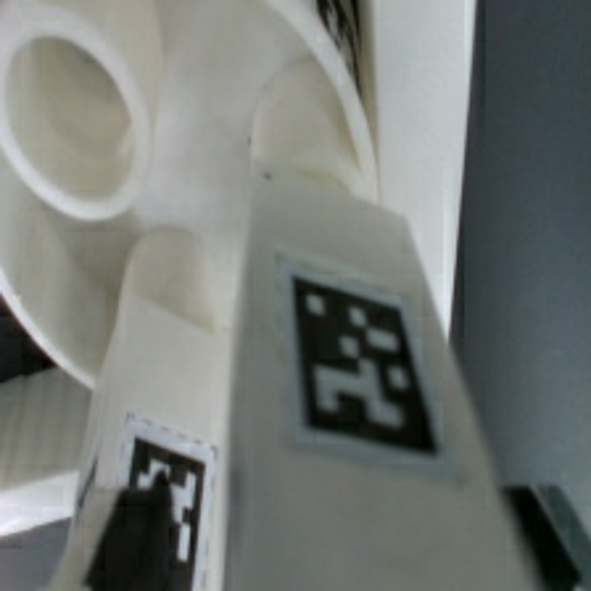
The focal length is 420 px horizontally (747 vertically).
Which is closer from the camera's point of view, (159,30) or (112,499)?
(112,499)

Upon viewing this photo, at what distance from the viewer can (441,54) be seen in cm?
8.8

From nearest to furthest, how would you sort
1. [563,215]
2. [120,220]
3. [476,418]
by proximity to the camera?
[120,220] < [563,215] < [476,418]

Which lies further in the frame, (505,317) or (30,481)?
(505,317)

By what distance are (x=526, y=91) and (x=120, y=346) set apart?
13.0 cm

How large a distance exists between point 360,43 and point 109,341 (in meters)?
0.098

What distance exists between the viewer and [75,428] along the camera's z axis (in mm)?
167

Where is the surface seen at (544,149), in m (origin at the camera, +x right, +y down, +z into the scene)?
(0.085, -0.028, 0.144)

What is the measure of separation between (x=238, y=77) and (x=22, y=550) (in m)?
0.248

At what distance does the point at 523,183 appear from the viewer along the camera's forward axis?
151mm

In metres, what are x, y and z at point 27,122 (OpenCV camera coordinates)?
(-0.062, -0.022, 0.095)

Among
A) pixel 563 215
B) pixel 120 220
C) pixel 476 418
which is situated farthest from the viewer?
pixel 476 418

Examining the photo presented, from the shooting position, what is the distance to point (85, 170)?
0.103 metres

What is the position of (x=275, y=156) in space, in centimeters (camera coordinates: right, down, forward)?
(-0.6, -1.9, 10.6)

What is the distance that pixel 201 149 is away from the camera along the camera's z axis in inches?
4.82

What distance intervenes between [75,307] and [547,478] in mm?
277

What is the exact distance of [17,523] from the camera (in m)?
0.176

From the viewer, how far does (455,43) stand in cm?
8.6

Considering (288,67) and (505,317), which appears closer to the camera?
(288,67)

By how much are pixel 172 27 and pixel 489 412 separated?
0.642 ft

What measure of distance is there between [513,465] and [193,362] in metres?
0.216

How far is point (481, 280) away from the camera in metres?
0.174

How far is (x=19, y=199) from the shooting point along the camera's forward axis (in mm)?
115
